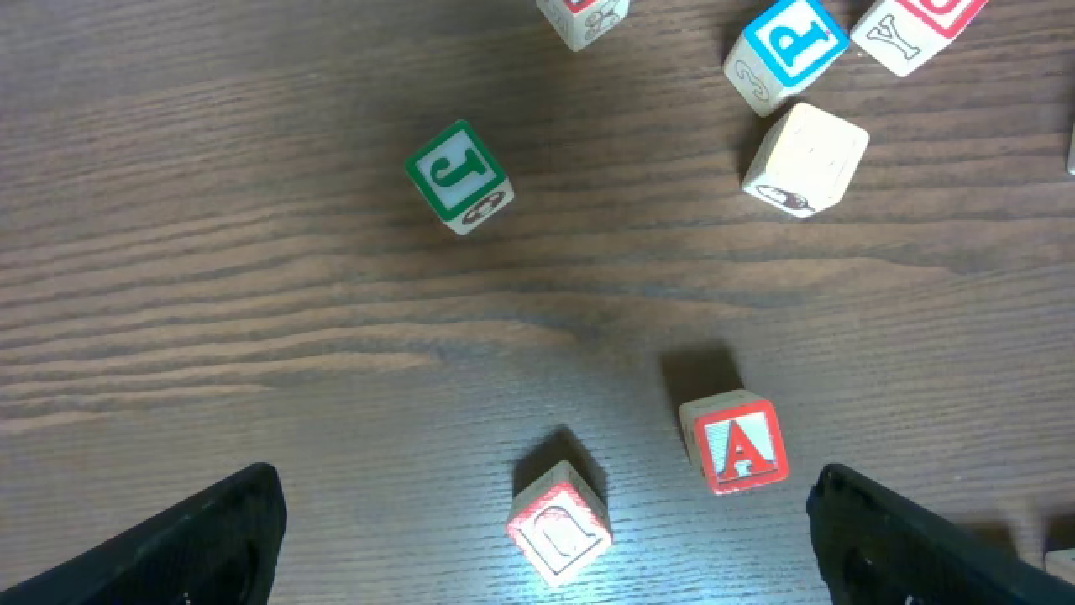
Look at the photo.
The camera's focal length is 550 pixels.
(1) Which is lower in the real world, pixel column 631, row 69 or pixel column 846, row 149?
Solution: pixel column 631, row 69
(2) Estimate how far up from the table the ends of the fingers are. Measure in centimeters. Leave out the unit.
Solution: 14.0
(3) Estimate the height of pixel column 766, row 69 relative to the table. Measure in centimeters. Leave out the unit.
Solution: 2.9
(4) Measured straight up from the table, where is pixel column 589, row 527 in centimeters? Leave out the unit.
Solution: 3.1
